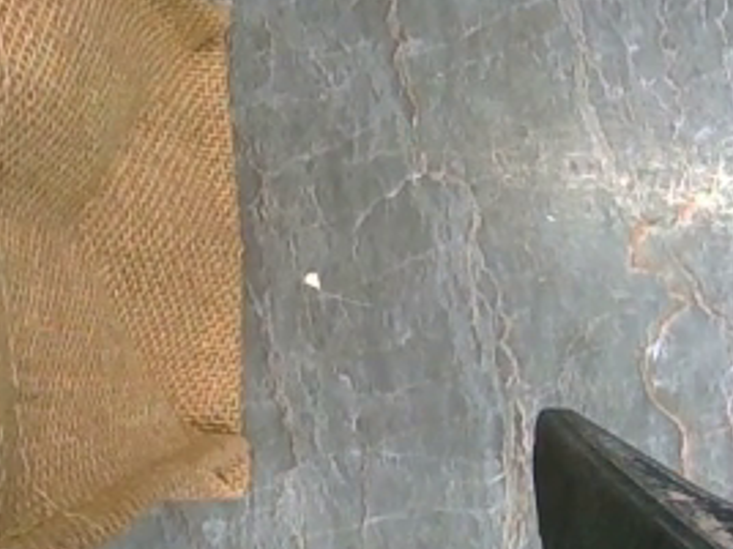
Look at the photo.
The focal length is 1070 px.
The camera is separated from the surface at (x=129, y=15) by 254 millimetres.
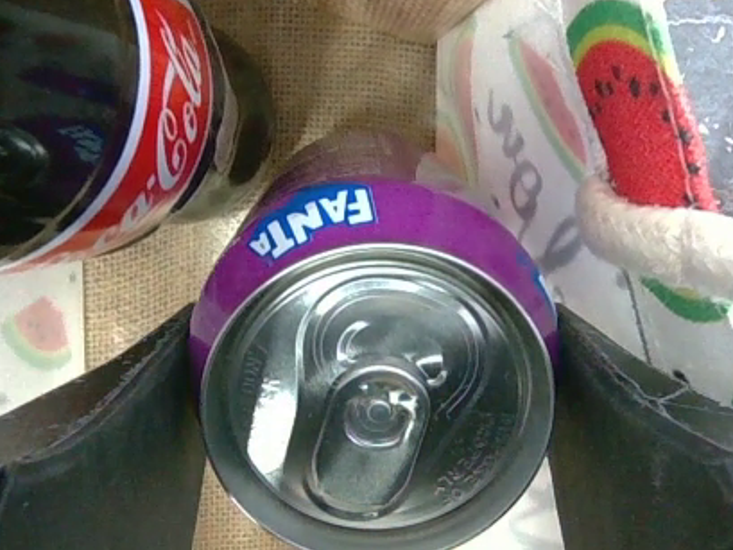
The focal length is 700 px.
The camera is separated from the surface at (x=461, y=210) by 112 millimetres.
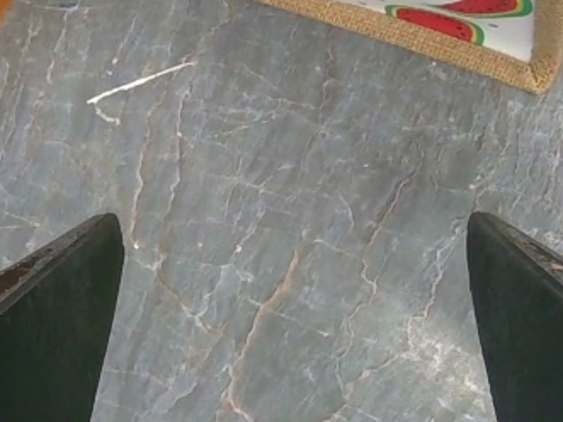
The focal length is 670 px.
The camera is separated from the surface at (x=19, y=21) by 391 millimetres.
